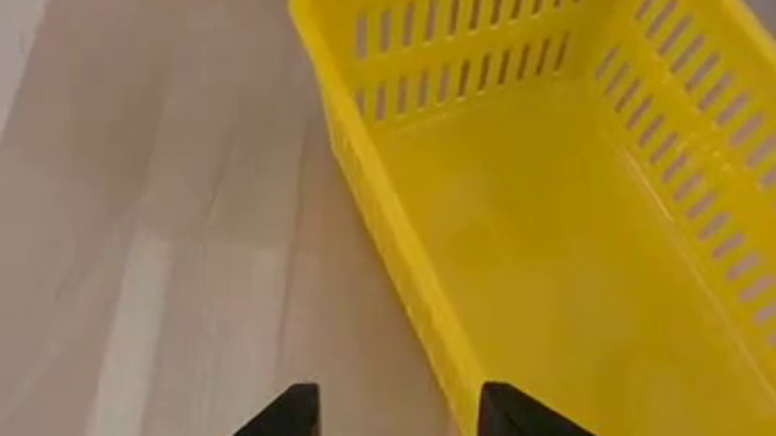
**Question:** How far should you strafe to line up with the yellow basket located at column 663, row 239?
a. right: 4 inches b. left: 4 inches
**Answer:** a

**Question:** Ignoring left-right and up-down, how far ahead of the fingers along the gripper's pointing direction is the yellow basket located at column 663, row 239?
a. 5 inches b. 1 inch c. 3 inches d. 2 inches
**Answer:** a

